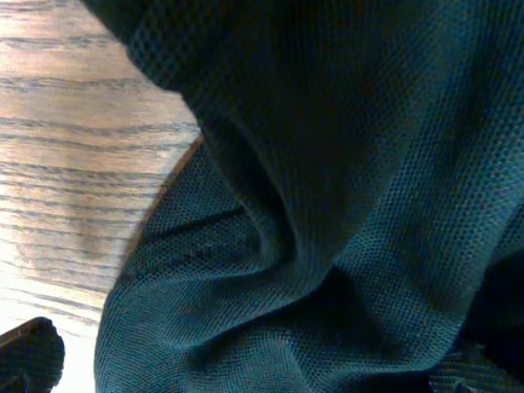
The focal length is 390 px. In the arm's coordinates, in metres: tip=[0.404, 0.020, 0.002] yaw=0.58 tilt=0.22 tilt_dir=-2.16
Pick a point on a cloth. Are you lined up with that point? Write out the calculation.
Cloth: pixel (391, 223)
Going straight down, the gripper lands at: (242, 337)
Error right in the image ≈ 0.029 m
Error up in the image ≈ 0.034 m
Image right, in the arm's axes = (cos(yaw), sin(yaw)) = (cos(0.58), sin(0.58)) = (0.836, 0.548)
Image up, in the arm's axes = (-sin(yaw), cos(yaw)) = (-0.548, 0.836)
Move = error right * image right + error up * image up = 0.029 * (0.836, 0.548) + 0.034 * (-0.548, 0.836) = (0.006, 0.044) m
New position = tip + move = (0.404, 0.020) + (0.006, 0.044) = (0.410, 0.064) m
Distance to move = sqrt(0.006^2 + 0.044^2) = 0.044 m
Lined up (within 0.02 m)? 0.044 >= 0.02, so no
